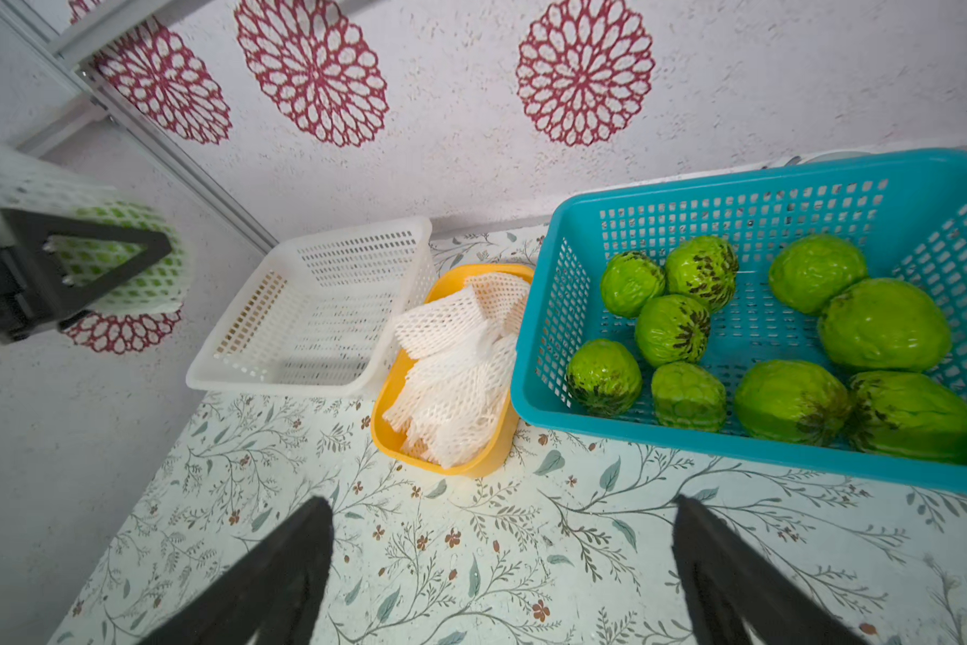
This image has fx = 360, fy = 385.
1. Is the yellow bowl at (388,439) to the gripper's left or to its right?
Confirmed: left.
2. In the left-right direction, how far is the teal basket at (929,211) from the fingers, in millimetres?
It's 363mm right.
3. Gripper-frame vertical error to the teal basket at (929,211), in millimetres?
Move the gripper 25mm up.
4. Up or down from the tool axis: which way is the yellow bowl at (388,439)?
Move the gripper down.
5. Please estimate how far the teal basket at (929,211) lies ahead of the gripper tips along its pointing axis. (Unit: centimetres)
It's 25.4cm.
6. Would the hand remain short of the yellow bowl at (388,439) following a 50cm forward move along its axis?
no
